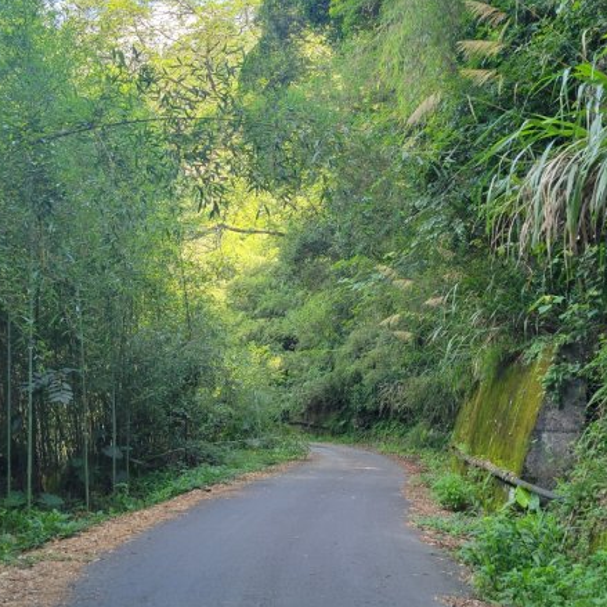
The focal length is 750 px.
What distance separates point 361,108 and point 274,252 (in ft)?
46.0

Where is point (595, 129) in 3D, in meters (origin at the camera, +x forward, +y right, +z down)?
(4.34, 1.65, -0.99)

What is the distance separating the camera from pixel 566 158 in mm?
4563

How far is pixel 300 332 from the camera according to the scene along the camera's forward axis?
93.0 feet

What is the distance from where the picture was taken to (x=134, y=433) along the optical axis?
15.3m

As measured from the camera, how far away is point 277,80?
695 centimetres

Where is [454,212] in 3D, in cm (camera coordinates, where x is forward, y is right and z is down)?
(1055, 209, -126)

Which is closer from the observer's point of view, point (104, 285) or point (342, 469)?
point (104, 285)

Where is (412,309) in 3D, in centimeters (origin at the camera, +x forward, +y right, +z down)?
(1448, 208, 11)

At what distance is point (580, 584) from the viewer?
547cm

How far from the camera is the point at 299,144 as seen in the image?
6582 millimetres

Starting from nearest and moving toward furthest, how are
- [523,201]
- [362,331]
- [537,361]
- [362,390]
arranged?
[523,201] < [537,361] < [362,331] < [362,390]

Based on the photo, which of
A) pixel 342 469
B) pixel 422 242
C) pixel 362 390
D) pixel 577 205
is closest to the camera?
pixel 577 205

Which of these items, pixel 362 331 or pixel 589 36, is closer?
pixel 589 36

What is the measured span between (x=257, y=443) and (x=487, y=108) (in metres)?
12.9

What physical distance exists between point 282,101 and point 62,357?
7221 millimetres

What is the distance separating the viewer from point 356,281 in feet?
49.4

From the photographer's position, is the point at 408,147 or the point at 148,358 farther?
the point at 148,358

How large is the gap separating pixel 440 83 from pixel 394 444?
1766 centimetres

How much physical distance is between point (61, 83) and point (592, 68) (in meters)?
5.96

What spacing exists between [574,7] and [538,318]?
3868 mm

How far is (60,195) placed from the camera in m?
6.64

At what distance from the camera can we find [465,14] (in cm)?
1083
